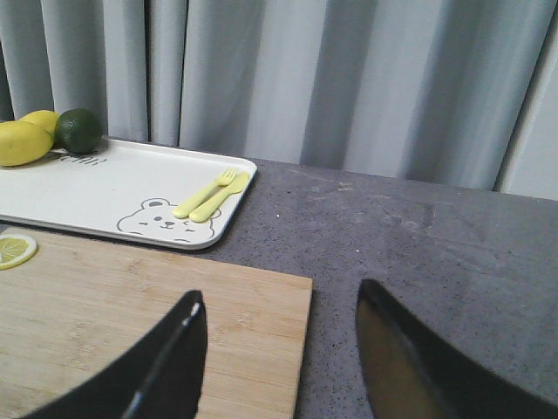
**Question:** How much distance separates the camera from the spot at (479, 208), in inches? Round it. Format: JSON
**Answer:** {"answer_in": 25}

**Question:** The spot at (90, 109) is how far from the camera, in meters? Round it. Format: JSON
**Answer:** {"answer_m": 0.80}

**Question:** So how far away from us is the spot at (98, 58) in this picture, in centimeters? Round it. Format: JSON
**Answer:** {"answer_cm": 76}

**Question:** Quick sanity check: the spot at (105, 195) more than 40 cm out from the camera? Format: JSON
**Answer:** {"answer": true}

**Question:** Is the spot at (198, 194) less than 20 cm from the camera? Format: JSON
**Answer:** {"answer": false}

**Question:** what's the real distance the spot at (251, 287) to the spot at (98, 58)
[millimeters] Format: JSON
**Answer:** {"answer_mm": 563}

